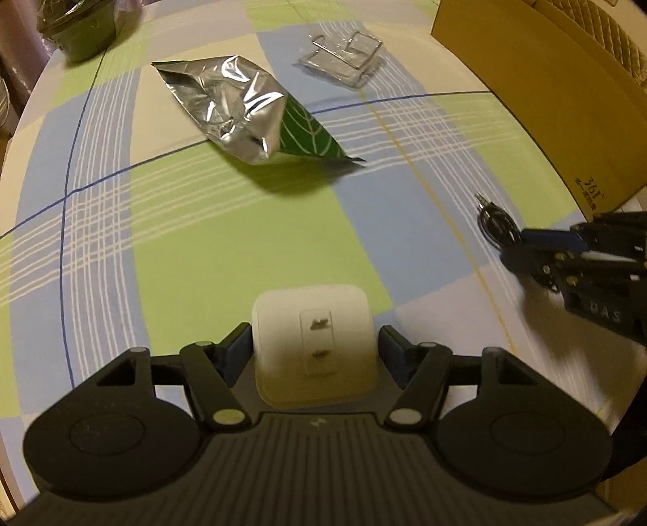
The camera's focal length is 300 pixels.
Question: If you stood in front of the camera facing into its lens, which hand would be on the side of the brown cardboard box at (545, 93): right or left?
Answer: Left.

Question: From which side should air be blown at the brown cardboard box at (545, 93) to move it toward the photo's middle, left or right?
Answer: Right.

